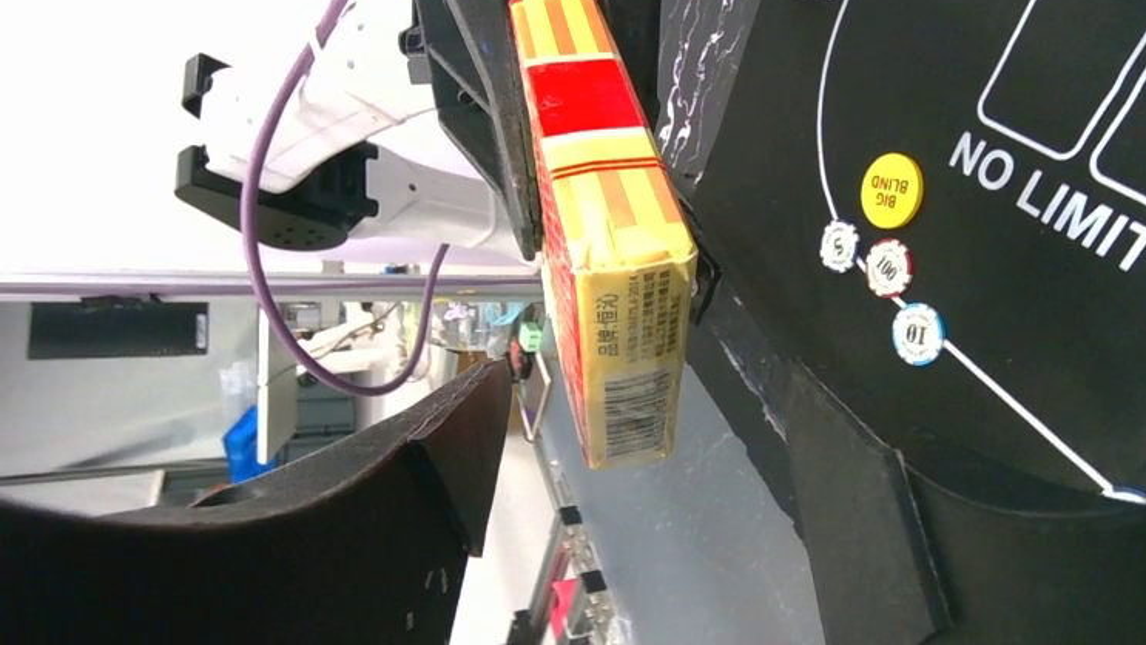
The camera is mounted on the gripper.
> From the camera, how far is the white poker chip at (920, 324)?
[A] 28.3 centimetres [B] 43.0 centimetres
B
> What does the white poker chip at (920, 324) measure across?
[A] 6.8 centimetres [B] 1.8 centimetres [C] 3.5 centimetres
C
